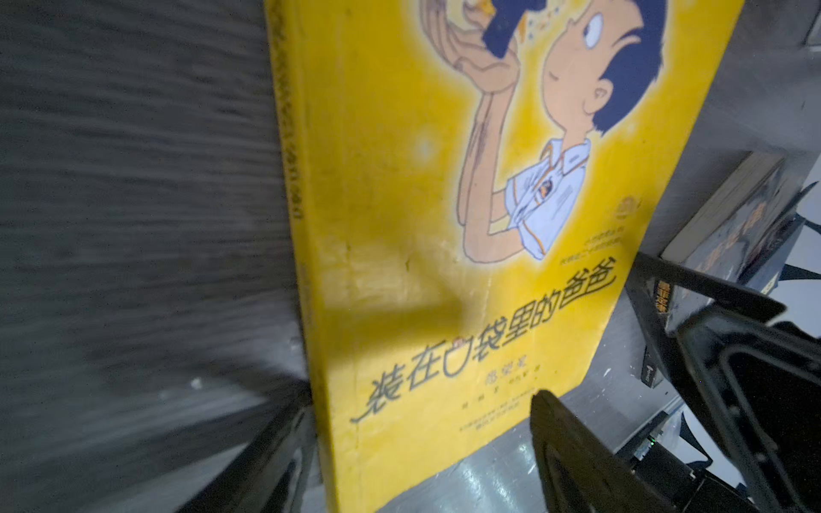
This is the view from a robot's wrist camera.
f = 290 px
to point at the yellow book at (485,127) how must the gripper move in left right and up down
Use cm. Answer in JSON. Count right and down as positive.
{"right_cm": 1.7, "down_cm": -8.0}

Along the approach direction, how far is the yellow book at (485,127) past the fingertips (cm)? Answer in JSON.
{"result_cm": 1.5}

